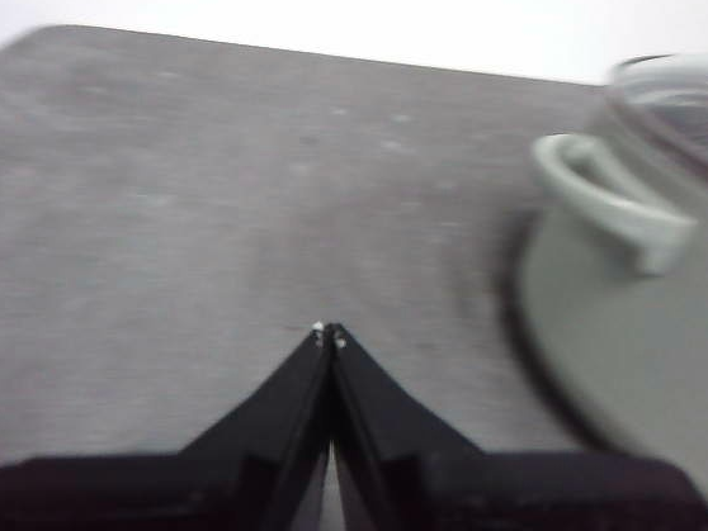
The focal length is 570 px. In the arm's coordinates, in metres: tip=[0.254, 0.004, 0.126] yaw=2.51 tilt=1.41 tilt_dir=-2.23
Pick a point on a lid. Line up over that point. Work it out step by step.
Lid: pixel (670, 96)
Spot straight below the gripper: below the image
Error right in the image ≈ 0.184 m
Error up in the image ≈ 0.205 m
Image right, in the arm's axes = (cos(yaw), sin(yaw)) = (cos(2.51), sin(2.51)) = (-0.807, 0.590)
Image up, in the arm's axes = (-sin(yaw), cos(yaw)) = (-0.590, -0.807)
Move = error right × image right + error up × image up = 0.184 × (-0.807, 0.590) + 0.205 × (-0.590, -0.807) = (-0.269, -0.057) m
Goal = tip + move = (0.254, 0.004) + (-0.269, -0.057) = (-0.015, -0.053) m
Distance to move = √((-0.269)² + (-0.057)²) = 0.275 m
Lined up before the move (within 0.02 m)? 0.275 ≥ 0.02, so no
